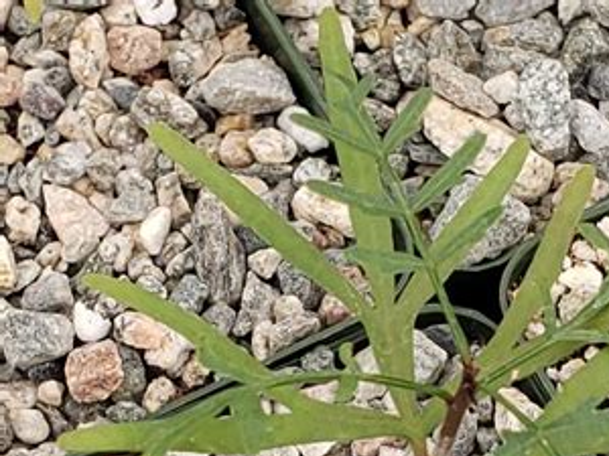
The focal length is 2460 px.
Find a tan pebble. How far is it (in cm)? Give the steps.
Position in the image: (94, 371)
Opposite edges: (74, 398), (116, 345)
Span in the image = sqrt((116 - 74)**2 + (398 - 345)**2) = 68 px
True span ~ 1.1 cm
Depth = focal length * true span / span in the image = 2460 * 1.1 / 68 = 39.8 cm
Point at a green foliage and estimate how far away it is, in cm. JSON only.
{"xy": [439, 412], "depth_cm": 31.3}
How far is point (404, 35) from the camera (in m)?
0.441
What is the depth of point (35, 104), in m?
0.430
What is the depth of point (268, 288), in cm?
41.0
